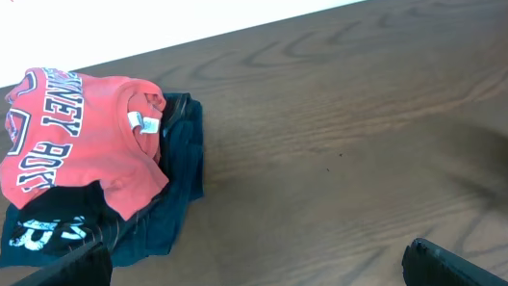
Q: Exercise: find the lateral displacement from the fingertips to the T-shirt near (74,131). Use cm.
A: 24 cm to the left
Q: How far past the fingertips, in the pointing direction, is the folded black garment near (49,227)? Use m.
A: 0.25 m
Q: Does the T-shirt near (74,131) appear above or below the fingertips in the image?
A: Above
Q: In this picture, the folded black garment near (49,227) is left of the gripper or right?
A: Left
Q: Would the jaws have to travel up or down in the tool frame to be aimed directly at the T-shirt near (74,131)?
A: Down
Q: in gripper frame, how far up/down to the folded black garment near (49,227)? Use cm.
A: 21 cm down
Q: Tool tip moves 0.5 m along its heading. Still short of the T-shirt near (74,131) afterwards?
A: No
